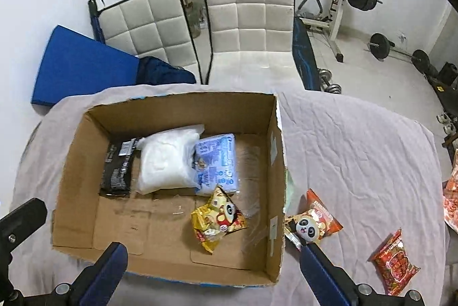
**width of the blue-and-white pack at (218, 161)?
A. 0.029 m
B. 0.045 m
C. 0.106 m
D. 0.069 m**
D

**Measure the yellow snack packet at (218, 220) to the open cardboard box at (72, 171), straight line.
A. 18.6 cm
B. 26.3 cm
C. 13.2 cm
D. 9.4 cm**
B

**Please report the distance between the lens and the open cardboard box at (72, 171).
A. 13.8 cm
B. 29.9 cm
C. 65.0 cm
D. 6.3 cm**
B

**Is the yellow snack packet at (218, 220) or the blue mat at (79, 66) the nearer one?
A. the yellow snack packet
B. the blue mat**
A

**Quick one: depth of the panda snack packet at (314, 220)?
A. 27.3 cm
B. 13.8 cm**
A

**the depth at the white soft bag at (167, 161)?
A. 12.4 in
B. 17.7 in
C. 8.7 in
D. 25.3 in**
A

